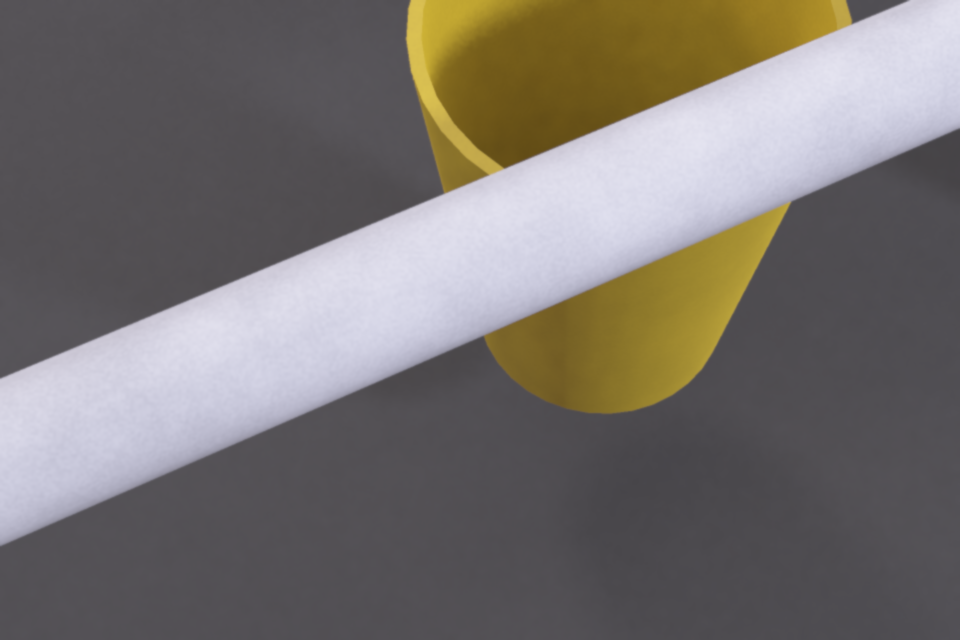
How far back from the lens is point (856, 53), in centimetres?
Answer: 32.5 centimetres
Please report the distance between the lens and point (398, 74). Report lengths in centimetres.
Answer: 55.5 centimetres
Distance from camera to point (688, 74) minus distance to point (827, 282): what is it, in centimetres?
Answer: -9.1 centimetres
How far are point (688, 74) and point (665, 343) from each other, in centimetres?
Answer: 6.7 centimetres
